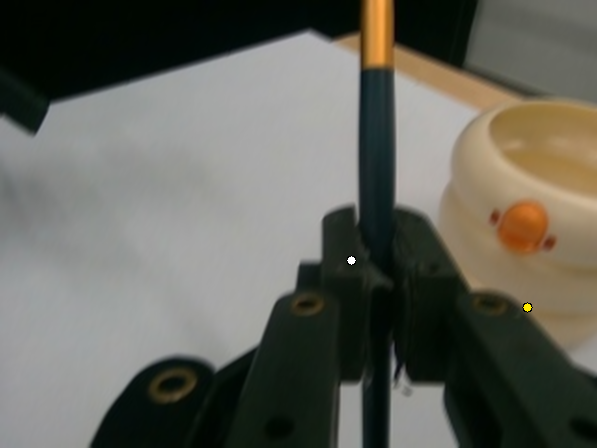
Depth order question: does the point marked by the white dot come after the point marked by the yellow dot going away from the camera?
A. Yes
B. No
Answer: B
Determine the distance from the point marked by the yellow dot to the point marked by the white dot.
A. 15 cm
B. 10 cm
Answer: A
